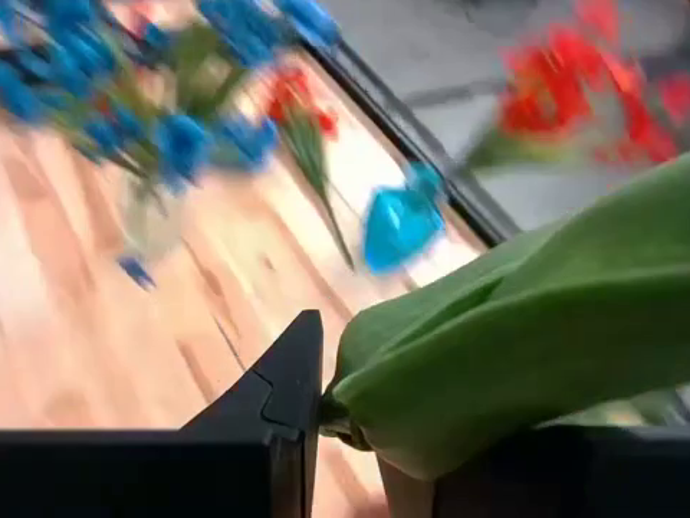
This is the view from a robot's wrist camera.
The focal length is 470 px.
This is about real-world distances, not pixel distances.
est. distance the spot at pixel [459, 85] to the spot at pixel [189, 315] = 240.6 centimeters
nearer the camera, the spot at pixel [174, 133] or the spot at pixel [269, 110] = the spot at pixel [174, 133]
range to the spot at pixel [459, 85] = 252.2 centimeters
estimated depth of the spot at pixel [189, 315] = 45.7 centimeters
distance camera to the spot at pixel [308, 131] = 62.2 centimeters
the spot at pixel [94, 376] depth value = 39.7 centimeters
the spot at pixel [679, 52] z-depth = 258.3 centimeters
